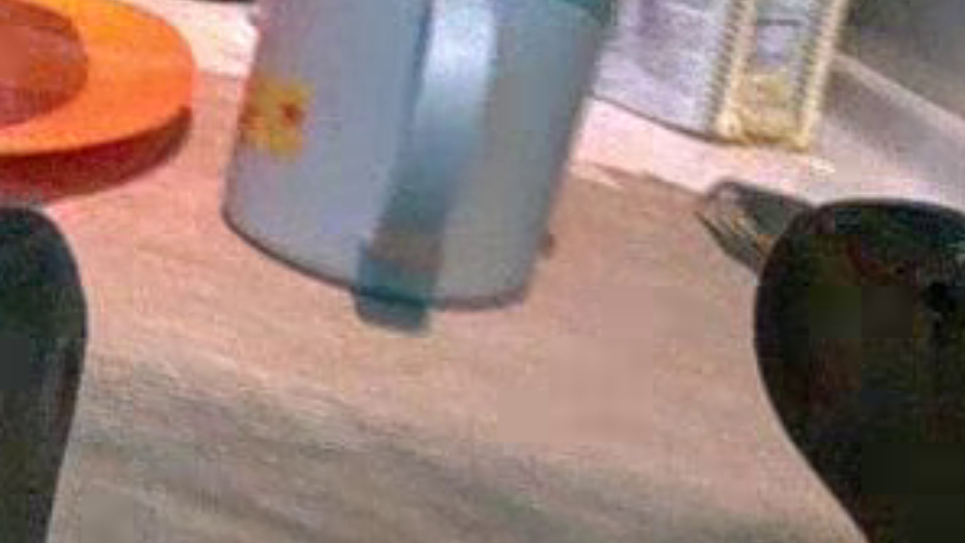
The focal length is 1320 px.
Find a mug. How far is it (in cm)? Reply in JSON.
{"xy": [407, 86], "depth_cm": 26.8}
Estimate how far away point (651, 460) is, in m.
0.24
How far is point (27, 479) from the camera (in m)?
0.09
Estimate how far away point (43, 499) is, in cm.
9.0
